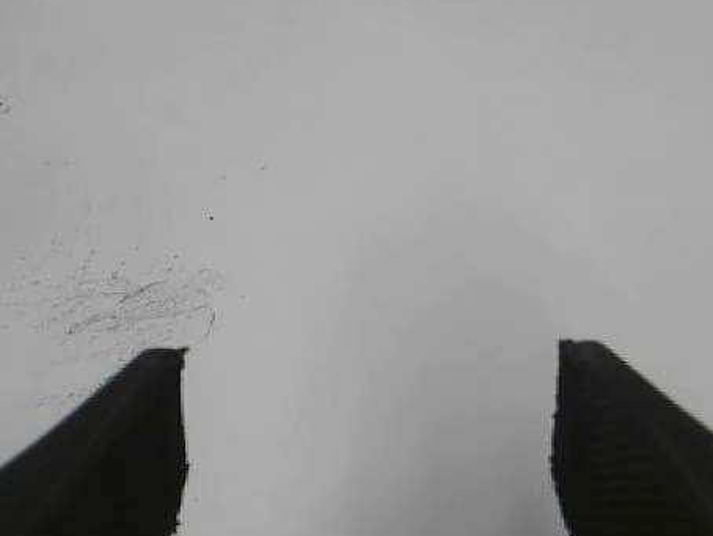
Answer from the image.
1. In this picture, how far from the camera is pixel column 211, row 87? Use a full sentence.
The depth of pixel column 211, row 87 is 50.2 cm.
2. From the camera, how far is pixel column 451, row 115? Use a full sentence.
The camera depth at pixel column 451, row 115 is 48.0 cm.
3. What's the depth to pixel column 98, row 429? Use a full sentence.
Measured from the camera, pixel column 98, row 429 is 9.2 cm away.
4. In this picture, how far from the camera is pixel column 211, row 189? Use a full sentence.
The camera is separated from pixel column 211, row 189 by 45.3 cm.
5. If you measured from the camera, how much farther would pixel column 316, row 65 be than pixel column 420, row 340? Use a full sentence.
With pixel column 420, row 340 set to zero depth, pixel column 316, row 65 sits at 11.7 cm.
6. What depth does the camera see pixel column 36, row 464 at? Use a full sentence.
From where the picture was taken, pixel column 36, row 464 is about 8.6 cm away.
